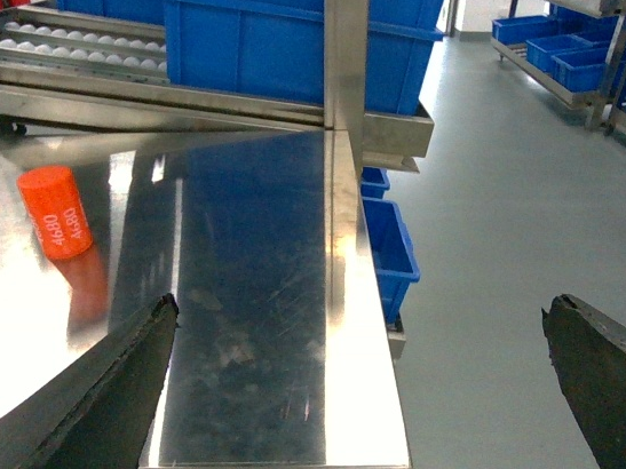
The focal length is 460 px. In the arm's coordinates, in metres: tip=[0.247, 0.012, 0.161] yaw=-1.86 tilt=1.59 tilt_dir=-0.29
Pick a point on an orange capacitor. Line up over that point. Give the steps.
Orange capacitor: pixel (55, 211)
Spot straight below the gripper: below the image
Gap right in the image ≈ -0.262 m
Gap up in the image ≈ 0.288 m
Image right, in the arm's axes = (cos(yaw), sin(yaw)) = (cos(-1.86), sin(-1.86)) = (-0.285, -0.958)
Image up, in the arm's axes = (-sin(yaw), cos(yaw)) = (0.958, -0.285)
Move = gap right × image right + gap up × image up = -0.262 × (-0.285, -0.958) + 0.288 × (0.958, -0.285) = (0.351, 0.169) m
New position = tip + move = (0.247, 0.012) + (0.351, 0.169) = (0.598, 0.181) m
Length of the move = √(0.351² + 0.169²) = 0.390 m
Lined up to begin with (within 0.02 m)? 0.390 ≥ 0.02, so no
